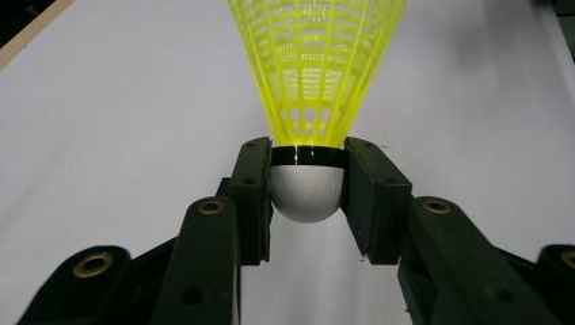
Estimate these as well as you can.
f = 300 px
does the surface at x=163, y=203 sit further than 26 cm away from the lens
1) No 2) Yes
1)

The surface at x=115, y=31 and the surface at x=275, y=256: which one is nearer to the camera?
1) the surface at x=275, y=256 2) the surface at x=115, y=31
1)

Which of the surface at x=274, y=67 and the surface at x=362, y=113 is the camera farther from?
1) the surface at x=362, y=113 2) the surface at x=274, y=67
1)

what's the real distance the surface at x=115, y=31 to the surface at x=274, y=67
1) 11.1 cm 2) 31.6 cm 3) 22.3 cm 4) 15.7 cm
2)

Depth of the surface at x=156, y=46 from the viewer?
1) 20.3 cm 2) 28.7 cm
2)

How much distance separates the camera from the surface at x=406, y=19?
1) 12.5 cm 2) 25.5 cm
2)

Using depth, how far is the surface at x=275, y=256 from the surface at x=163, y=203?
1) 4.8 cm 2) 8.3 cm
2)

